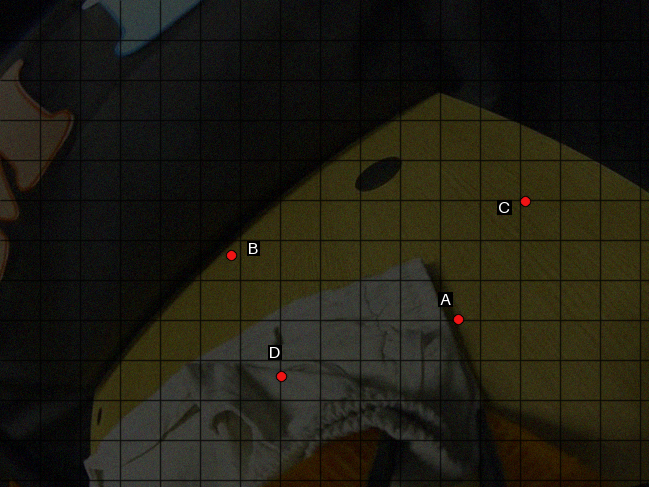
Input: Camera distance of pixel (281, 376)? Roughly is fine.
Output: approximately 195 mm
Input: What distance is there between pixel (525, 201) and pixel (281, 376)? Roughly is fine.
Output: approximately 198 mm
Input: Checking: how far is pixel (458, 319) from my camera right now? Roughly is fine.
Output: approximately 162 mm
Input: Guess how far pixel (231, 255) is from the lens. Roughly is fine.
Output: approximately 443 mm
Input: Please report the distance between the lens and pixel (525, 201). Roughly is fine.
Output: approximately 181 mm
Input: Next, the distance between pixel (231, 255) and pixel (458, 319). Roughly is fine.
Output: approximately 344 mm
